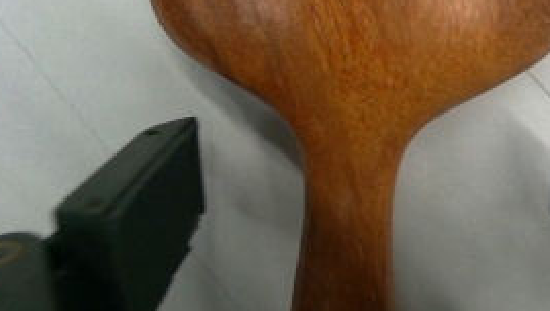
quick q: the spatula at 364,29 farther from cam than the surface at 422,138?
No.
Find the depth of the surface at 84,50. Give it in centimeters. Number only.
12.2
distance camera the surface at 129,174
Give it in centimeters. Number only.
7.2
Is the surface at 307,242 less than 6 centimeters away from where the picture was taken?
No.
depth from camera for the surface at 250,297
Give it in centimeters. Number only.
11.6
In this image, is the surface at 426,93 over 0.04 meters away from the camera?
Yes.
